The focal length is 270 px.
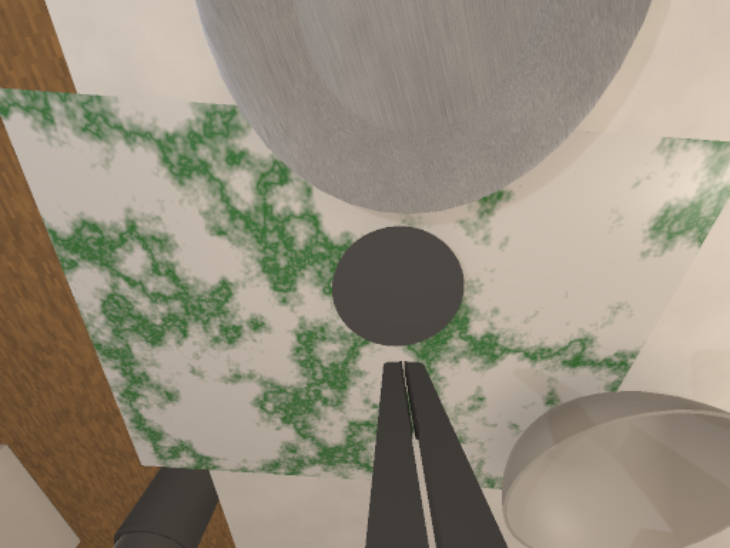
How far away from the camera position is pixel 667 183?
0.16 meters

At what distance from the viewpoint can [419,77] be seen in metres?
0.14

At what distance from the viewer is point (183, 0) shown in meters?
0.13

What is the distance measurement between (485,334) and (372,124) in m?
0.17

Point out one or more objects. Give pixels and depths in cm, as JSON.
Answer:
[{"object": "bowl", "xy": [620, 474], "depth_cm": 24.8}, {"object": "coaster", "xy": [398, 286], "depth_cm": 18.5}]

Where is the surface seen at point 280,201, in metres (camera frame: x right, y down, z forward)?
(-0.054, -0.046, 0.169)

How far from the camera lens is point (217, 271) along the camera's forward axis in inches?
7.42

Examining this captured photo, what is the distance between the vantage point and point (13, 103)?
0.15m

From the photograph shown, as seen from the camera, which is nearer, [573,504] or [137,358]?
[137,358]

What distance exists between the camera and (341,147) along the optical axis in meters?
0.15

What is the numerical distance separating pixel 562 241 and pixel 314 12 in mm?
193

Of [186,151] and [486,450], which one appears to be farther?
[486,450]

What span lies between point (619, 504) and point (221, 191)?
426mm

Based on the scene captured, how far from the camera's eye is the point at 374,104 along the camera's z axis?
144 millimetres

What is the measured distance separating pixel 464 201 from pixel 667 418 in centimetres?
25.6

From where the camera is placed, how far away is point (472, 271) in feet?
0.60

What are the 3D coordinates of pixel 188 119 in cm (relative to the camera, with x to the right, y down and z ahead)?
(-10.1, -8.8, 15.2)

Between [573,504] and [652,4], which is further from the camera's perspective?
[573,504]
